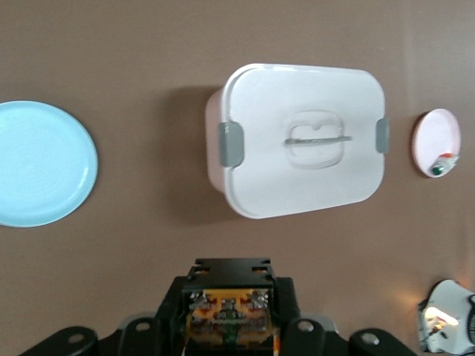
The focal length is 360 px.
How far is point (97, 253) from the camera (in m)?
0.604
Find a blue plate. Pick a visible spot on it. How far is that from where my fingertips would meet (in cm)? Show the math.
Where the fingertips would meet: at (232, 309), depth ≈ 16.4 cm
Blue plate: at (25, 159), depth ≈ 53.9 cm
Forward = object depth - fingertip depth = 53.9 - 16.4 = 37.5 cm
Right of the fingertips ≈ -33.2 cm
Down from the fingertips ≈ -8.2 cm
Distance = sqrt(forward^2 + right^2 + down^2) = sqrt(37.5^2 + (-33.2)^2 + (-8.2)^2) = 50.8 cm
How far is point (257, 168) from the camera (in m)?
0.555
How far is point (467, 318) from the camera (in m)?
0.946
